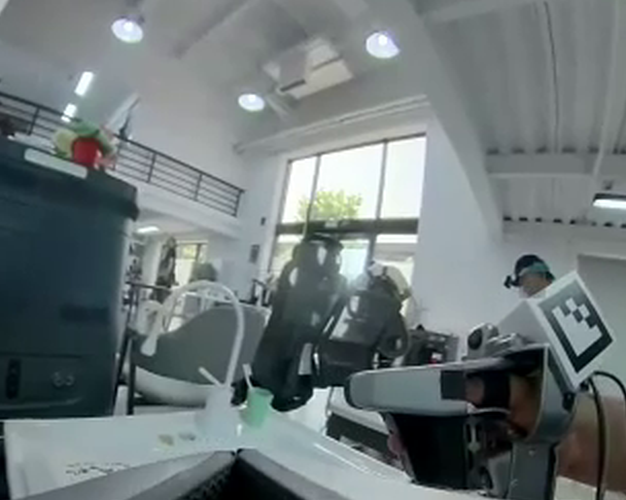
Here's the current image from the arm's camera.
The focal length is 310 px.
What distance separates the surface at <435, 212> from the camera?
~202.7 in
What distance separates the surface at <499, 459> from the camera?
~7.0 in
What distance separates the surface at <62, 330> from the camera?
~20.8 in
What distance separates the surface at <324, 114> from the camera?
~248.2 in
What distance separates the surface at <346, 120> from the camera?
~241.4 in
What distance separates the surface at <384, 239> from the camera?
~237.5 in
